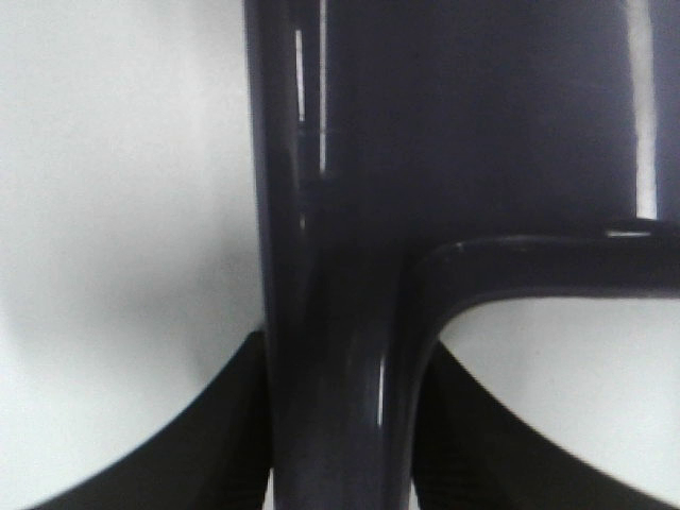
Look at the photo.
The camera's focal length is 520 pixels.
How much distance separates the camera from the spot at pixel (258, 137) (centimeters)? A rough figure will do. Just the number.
11
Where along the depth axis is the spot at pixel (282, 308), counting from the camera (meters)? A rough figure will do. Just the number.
0.12
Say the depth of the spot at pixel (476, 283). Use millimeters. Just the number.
123
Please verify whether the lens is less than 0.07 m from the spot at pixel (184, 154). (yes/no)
No.
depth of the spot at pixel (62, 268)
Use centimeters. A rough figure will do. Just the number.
13
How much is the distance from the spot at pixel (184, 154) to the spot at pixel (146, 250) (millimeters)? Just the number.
26
